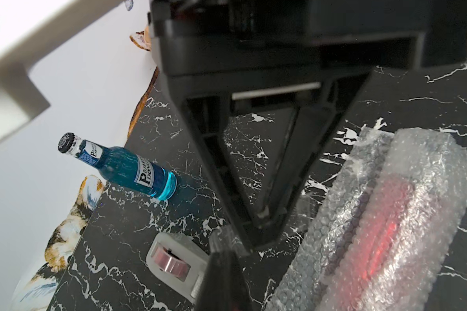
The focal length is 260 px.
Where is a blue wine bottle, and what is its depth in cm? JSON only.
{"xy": [124, 168], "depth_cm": 41.2}
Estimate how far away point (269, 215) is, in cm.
10.7
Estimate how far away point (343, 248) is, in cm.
31.6
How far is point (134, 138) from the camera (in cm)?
64.7
